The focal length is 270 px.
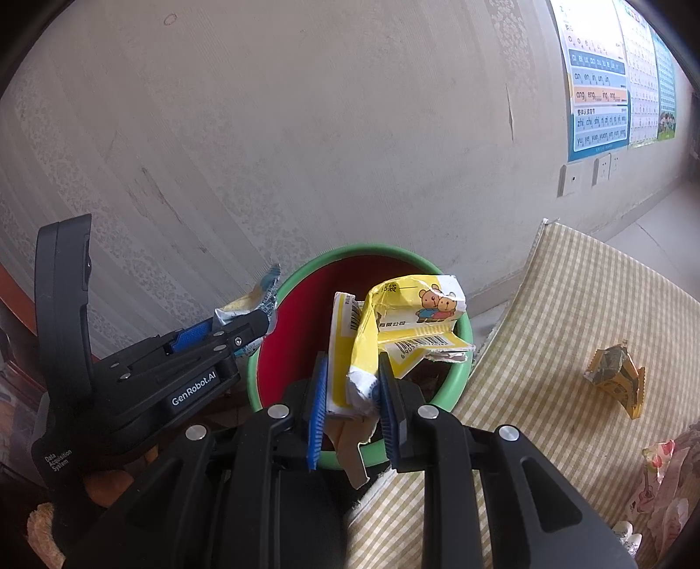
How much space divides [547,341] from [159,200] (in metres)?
0.54

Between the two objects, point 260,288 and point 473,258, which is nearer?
point 260,288

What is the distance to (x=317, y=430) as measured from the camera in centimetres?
7.9

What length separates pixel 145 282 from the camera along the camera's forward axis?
41.9 cm

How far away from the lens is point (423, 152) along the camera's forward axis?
374 millimetres

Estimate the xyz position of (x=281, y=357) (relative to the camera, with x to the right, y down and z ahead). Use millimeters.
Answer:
(-89, 81, 337)

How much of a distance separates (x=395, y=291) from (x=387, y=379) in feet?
0.19

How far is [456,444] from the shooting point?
0.06 m

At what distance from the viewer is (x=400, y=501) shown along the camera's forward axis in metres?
0.16

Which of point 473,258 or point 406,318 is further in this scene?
point 473,258

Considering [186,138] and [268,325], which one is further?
[186,138]

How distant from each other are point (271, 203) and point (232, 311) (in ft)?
0.85

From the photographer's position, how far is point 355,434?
109 millimetres

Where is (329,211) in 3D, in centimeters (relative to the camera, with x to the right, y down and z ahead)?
(-3.4, -13.6, 42.0)

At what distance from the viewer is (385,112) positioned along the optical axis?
0.32 metres

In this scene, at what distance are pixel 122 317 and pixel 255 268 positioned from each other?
37.5 cm

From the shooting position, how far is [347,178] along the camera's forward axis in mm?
386

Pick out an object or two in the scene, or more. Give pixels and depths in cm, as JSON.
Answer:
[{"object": "bin", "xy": [460, 376], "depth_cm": 18.9}, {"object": "blue-and-white wrapper", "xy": [258, 297], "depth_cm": 19.0}, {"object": "checked cloth", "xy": [568, 306], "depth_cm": 20.8}, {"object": "yellow pack", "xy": [411, 324], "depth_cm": 14.7}]
